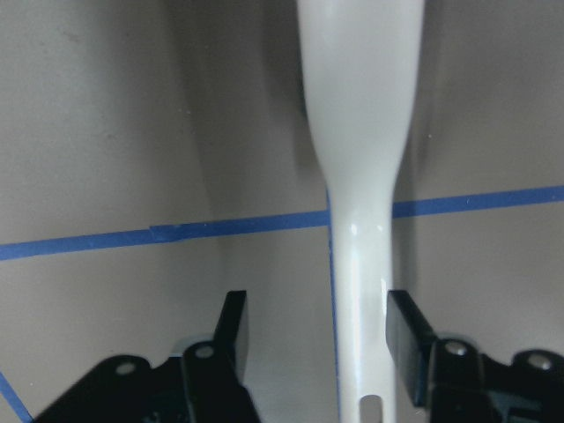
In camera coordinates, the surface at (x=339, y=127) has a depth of 169 millimetres.
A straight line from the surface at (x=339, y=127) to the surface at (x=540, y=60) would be 101 millimetres long.
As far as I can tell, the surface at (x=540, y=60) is 187 millimetres from the camera.
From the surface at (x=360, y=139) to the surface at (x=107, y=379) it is 124 millimetres.
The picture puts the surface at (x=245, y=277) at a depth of 245 millimetres.
